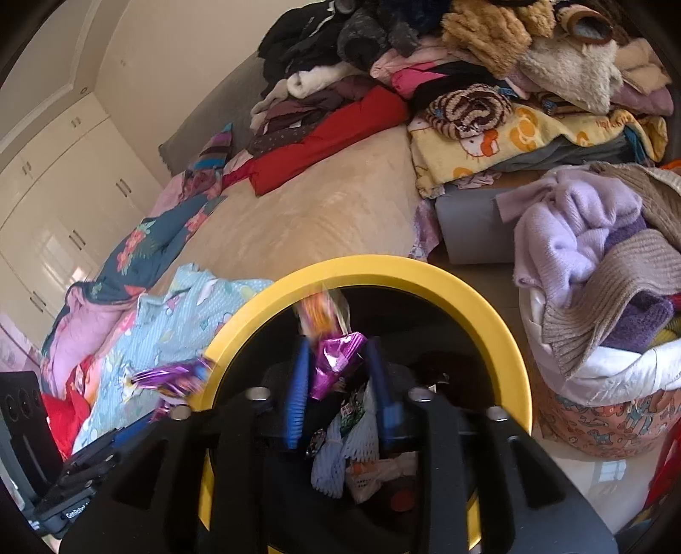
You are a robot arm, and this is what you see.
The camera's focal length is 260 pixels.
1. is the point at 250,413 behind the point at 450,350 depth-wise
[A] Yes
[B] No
[B]
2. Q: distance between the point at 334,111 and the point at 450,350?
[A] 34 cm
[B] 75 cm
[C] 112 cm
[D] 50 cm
[B]
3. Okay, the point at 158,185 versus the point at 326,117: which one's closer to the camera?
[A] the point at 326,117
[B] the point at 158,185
[A]
